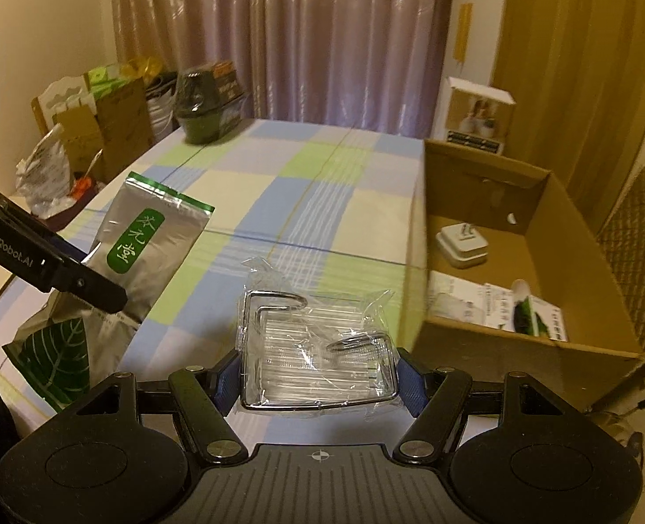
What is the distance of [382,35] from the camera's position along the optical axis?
125.8 cm

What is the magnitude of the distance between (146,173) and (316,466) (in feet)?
2.324

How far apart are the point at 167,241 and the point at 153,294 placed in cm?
4.0

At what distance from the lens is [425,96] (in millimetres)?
1406

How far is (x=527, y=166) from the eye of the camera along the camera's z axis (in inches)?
16.20

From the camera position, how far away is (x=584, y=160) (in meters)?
0.652

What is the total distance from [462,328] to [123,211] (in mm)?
254

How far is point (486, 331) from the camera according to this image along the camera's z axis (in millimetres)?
197

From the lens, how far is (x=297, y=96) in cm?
154.4

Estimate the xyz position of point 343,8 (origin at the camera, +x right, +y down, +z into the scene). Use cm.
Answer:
(10.0, -119.8, 120.9)

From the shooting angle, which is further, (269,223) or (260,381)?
(269,223)

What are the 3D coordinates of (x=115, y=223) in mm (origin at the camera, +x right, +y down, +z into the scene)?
(-149, -29, 203)

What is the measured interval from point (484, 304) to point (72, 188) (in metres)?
1.395

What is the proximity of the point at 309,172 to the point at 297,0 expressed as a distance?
4.043 feet

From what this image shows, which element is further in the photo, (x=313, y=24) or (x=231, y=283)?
(x=313, y=24)

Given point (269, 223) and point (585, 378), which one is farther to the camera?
point (269, 223)

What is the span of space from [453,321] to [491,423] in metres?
0.132

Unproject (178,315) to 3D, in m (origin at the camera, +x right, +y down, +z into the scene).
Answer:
(-0.170, 0.061, 0.358)

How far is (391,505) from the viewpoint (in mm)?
41

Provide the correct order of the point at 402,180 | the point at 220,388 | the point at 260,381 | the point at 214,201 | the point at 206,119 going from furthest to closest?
1. the point at 206,119
2. the point at 402,180
3. the point at 214,201
4. the point at 260,381
5. the point at 220,388

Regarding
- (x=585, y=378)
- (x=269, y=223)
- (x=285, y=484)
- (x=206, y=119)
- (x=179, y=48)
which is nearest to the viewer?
(x=285, y=484)

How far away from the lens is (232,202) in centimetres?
53.1

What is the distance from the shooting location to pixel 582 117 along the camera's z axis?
582 millimetres
